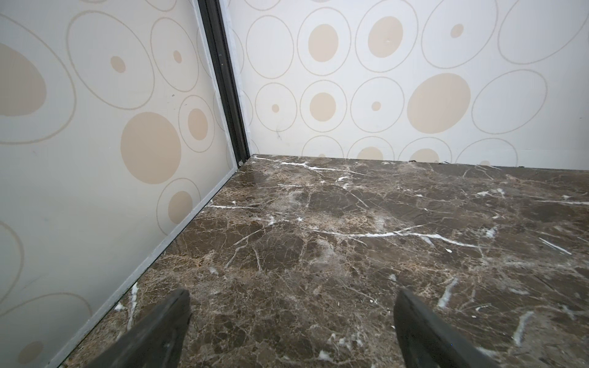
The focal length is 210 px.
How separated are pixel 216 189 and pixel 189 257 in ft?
0.71

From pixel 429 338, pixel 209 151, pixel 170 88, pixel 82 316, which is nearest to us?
pixel 429 338

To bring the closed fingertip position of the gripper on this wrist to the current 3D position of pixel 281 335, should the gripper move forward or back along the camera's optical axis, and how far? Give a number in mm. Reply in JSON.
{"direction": "forward", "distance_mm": 94}

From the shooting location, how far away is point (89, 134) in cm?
24.3

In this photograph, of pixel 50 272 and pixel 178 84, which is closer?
pixel 50 272

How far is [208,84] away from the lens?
438 mm

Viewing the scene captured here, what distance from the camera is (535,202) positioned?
299 millimetres

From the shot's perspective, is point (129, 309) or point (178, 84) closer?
point (129, 309)

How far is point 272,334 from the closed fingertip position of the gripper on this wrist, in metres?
0.13

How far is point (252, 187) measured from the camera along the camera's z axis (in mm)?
392

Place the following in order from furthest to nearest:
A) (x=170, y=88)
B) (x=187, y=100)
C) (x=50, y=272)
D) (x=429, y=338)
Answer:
(x=187, y=100), (x=170, y=88), (x=50, y=272), (x=429, y=338)

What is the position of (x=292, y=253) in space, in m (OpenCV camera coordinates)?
(0.001, 0.083, 0.261)

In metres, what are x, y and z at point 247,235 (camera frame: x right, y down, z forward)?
(-0.064, 0.069, 0.294)

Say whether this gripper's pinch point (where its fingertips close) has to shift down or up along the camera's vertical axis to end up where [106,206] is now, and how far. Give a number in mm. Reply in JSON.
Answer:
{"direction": "up", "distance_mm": 23}

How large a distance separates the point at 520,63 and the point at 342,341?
0.49m

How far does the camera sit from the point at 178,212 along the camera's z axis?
0.38 m

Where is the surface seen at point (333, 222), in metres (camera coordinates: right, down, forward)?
(0.060, 0.053, 0.300)

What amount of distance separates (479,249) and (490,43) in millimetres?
324

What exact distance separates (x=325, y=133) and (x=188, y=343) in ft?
1.39

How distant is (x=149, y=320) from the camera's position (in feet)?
0.24

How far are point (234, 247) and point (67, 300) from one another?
0.610ft

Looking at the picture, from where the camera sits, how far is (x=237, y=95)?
1.596 ft

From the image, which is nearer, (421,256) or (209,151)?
(421,256)

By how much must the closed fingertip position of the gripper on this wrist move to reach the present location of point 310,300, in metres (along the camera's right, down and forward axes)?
(0.020, 0.061, 0.118)

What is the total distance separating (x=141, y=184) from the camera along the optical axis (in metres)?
0.31

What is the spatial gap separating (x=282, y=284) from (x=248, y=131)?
39.6 centimetres

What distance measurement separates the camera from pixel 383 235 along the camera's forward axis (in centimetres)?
27.4
